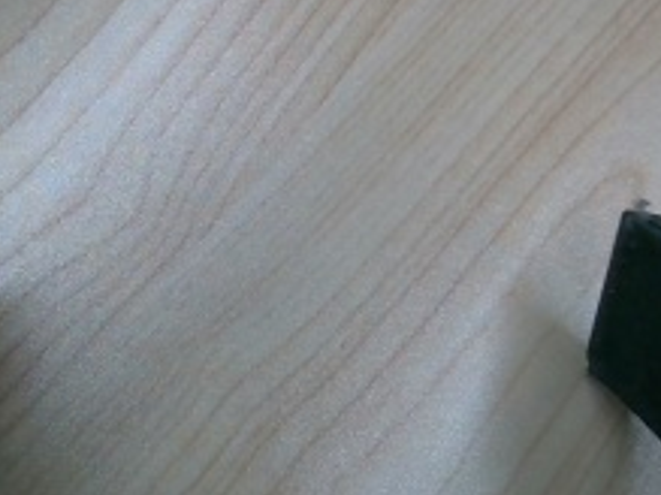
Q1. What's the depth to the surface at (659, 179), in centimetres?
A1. 12.5 centimetres.

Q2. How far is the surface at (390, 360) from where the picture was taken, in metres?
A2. 0.105 metres.

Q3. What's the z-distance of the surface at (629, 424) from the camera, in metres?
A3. 0.107 metres.

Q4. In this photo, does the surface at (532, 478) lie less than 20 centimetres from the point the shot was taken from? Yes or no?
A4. Yes.

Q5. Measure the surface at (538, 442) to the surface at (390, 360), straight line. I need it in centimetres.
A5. 2.5 centimetres.

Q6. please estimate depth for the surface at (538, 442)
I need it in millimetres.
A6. 104 millimetres.

